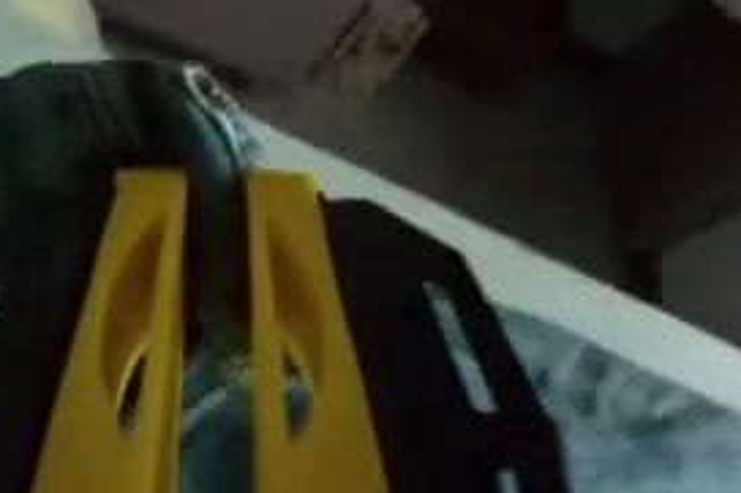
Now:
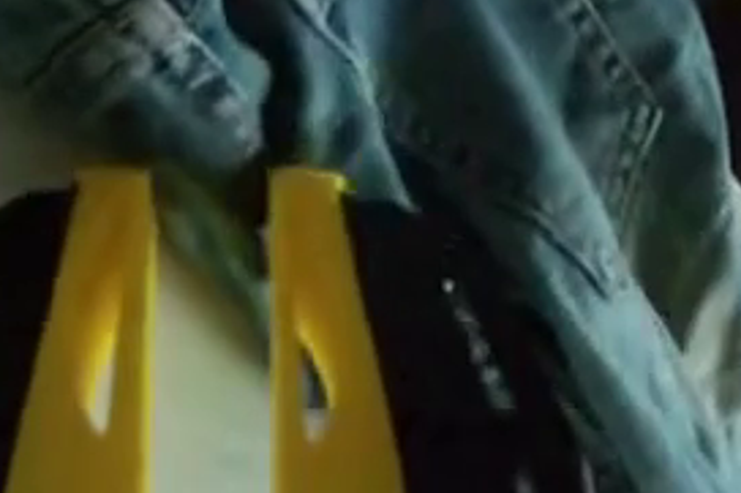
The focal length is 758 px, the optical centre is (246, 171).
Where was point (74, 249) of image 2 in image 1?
moved
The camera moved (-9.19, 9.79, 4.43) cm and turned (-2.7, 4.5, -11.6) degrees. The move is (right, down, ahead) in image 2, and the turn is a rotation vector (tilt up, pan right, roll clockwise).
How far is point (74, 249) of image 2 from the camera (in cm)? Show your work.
In image 1: it moved, so can't triangulate
Depth ≈ 10.1 cm
